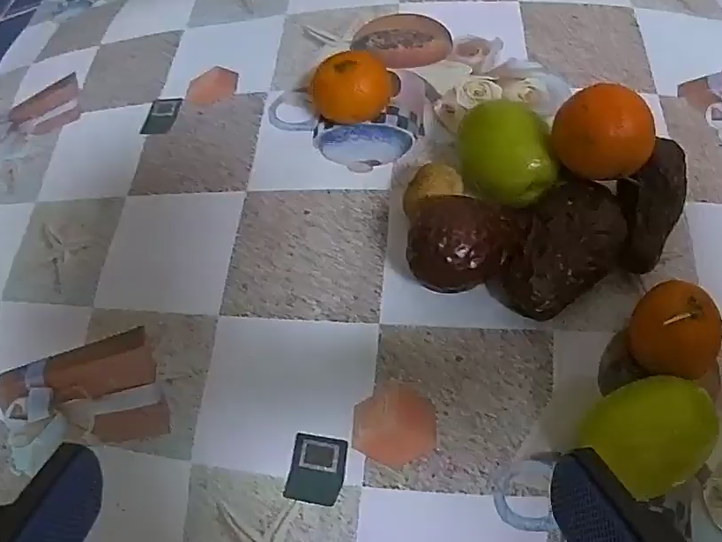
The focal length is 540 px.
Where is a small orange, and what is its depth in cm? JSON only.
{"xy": [351, 87], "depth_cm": 22.9}
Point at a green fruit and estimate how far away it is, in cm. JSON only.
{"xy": [651, 432], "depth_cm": 14.1}
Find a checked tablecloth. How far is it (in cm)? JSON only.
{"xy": [223, 215], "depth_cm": 24.8}
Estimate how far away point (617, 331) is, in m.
0.187
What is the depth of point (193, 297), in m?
0.234
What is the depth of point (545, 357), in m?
0.191
